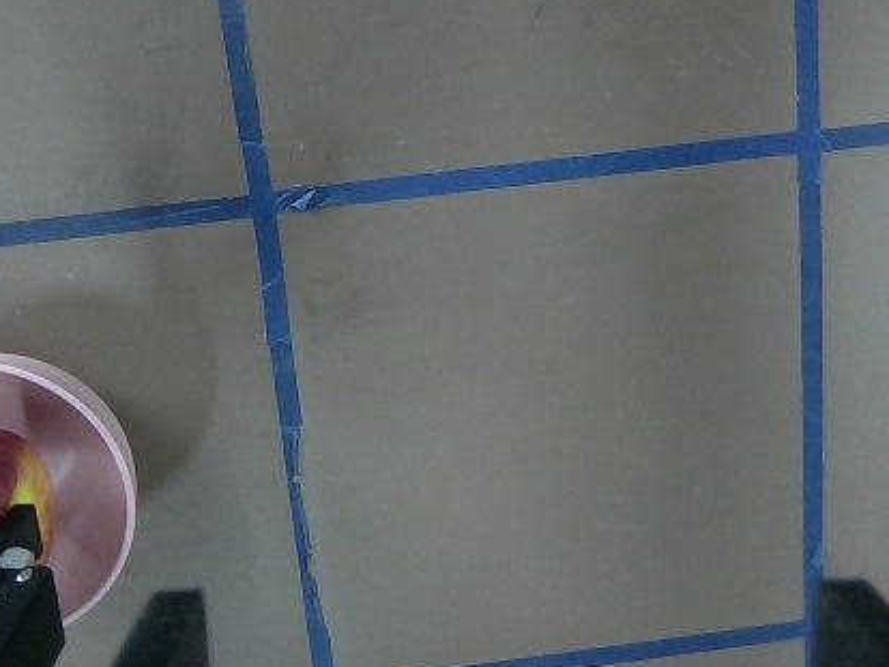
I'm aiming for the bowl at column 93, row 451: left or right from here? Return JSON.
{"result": "left"}

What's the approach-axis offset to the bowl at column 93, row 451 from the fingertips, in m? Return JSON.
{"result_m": 0.254}

